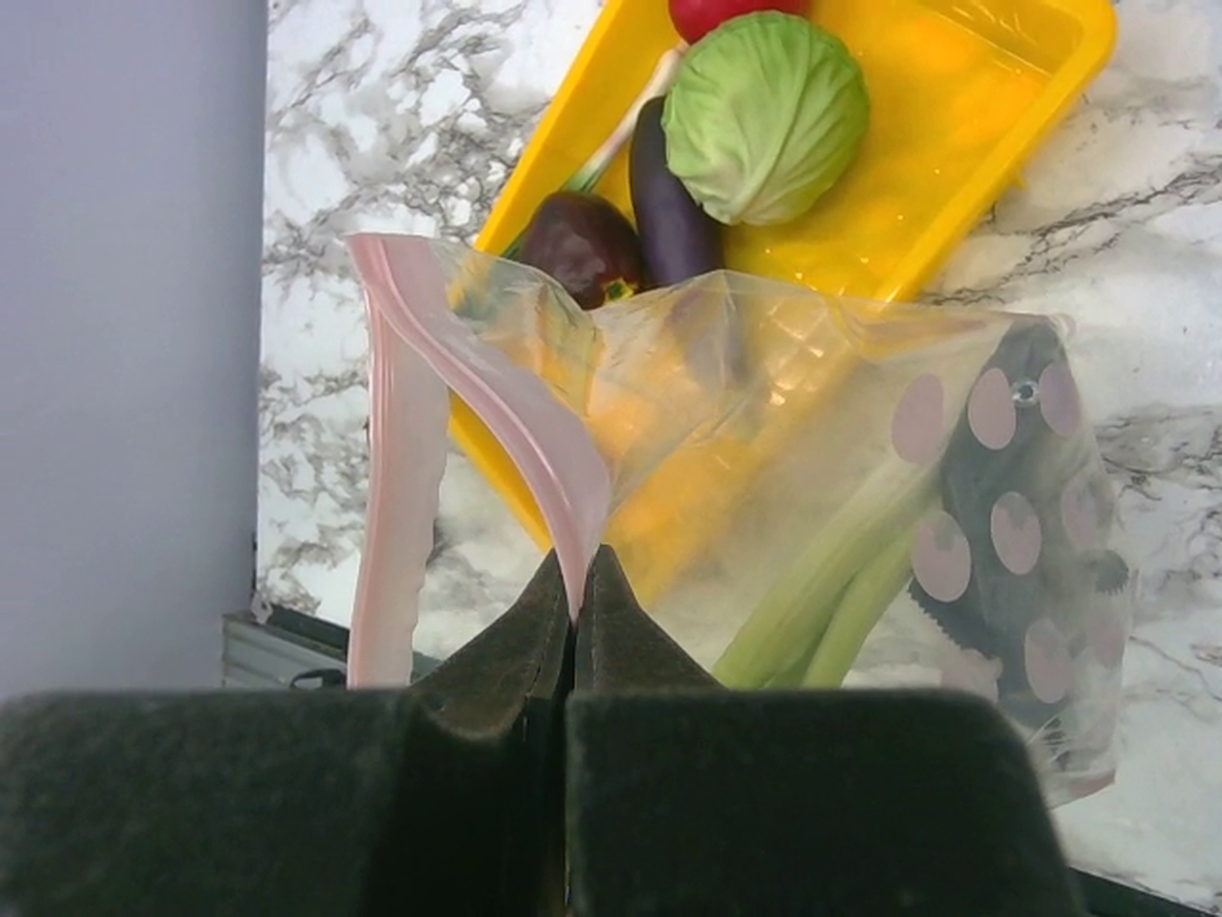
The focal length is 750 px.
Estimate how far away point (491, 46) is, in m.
0.56
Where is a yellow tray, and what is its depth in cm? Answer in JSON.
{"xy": [969, 77], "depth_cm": 37.0}
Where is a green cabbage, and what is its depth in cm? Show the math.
Pixel: (766, 115)
Edges: (694, 46), (831, 184)
Span in pixels = √((831 − 694)² + (184 − 46)²) = 194 px
Real span ≈ 9.5 cm
Depth = focal length × real span / span in pixels = 750 × 9.5 / 194 = 36.7 cm
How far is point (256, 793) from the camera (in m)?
0.03
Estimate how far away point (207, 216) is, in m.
0.76
